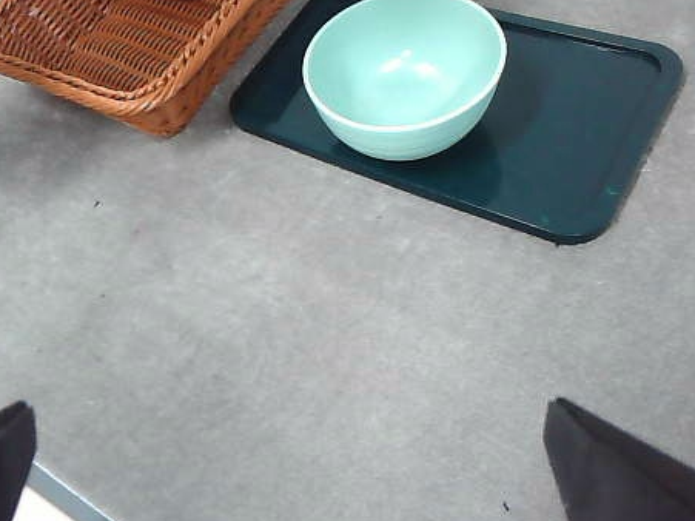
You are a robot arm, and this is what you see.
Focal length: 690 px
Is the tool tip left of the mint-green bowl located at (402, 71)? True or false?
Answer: true
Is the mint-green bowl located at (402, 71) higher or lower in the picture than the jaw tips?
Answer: higher
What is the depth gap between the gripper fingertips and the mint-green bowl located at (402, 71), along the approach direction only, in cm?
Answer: 37.7 cm
